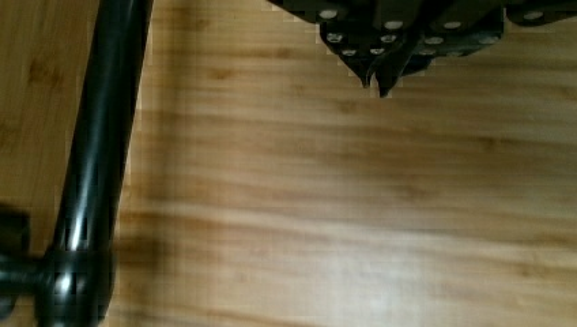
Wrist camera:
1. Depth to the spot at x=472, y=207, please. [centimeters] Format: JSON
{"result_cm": 21.5}
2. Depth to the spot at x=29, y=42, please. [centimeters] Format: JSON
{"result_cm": 20.2}
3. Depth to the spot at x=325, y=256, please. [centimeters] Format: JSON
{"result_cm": 22.4}
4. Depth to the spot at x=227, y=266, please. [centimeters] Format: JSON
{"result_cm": 23.3}
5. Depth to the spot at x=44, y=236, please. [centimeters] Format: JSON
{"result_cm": 21.7}
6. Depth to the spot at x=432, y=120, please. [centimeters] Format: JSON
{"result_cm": 22.6}
